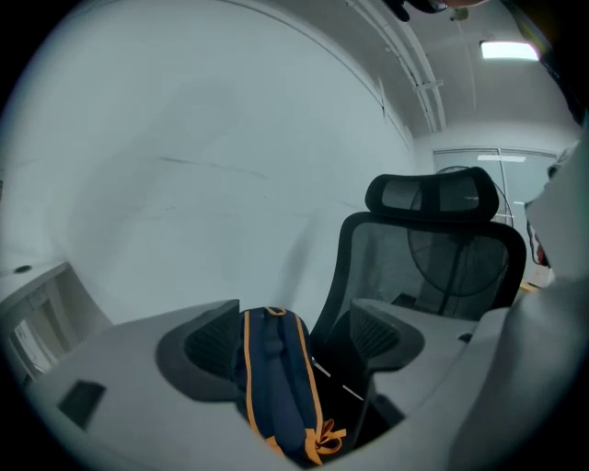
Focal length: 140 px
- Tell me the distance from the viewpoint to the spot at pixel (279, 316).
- 324 mm
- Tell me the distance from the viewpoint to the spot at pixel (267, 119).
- 397 mm
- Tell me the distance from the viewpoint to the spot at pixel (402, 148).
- 1203 mm
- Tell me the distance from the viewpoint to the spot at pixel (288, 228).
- 506 mm
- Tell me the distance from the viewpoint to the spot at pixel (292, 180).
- 488 mm
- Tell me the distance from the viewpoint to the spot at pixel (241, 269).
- 426 mm
